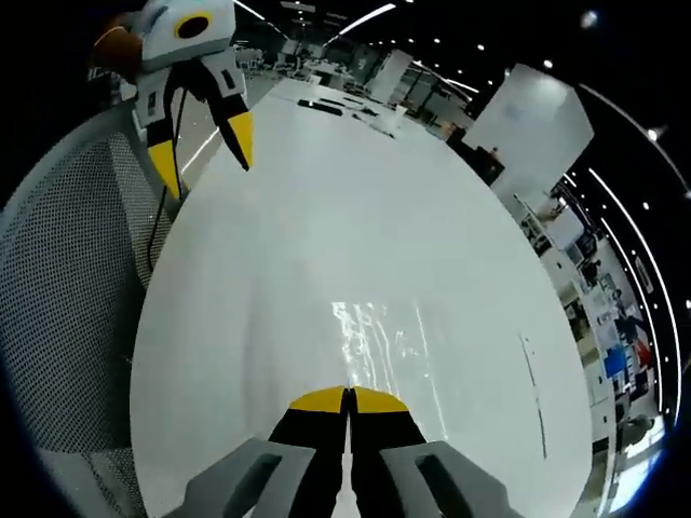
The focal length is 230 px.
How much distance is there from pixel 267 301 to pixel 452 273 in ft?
0.98

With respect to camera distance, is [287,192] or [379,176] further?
[379,176]

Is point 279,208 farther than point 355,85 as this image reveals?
No

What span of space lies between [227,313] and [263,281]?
0.167 feet

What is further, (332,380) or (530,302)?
(530,302)

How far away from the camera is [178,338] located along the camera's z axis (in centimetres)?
15.0

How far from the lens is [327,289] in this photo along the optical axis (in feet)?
0.79

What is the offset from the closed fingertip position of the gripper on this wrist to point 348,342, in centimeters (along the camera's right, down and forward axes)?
(-1.0, 1.1, 8.8)

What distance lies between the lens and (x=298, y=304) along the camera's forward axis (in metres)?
0.22

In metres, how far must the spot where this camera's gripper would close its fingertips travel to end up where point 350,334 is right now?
0.09

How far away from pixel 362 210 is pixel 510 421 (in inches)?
16.36

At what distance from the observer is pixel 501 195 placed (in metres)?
1.94

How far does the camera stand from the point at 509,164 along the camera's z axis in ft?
5.77

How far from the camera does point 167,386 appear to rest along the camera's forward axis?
0.12m

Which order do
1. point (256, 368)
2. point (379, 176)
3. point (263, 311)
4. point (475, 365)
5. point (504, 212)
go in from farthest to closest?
point (504, 212) > point (379, 176) > point (475, 365) > point (263, 311) > point (256, 368)

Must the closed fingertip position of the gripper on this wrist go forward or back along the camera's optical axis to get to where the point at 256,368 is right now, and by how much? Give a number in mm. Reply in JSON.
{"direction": "forward", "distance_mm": 40}

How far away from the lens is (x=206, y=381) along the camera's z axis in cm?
14.3

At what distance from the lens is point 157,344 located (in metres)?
0.14

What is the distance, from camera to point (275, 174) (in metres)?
0.32

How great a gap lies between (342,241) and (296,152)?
0.23m

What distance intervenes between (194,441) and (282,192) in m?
0.32

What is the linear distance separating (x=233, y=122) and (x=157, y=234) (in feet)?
0.53

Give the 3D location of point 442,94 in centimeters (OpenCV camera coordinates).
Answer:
(225.2, -426.7, 376.5)

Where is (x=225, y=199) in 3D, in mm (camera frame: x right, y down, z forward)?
(-158, -99, 255)

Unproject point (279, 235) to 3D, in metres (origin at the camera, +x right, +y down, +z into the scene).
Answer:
(-0.079, -0.046, 0.257)

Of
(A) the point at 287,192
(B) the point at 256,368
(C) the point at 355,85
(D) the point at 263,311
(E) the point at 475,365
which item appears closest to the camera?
(B) the point at 256,368

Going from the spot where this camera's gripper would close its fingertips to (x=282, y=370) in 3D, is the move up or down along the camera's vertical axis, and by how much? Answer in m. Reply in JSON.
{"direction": "down", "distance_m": 0.026}
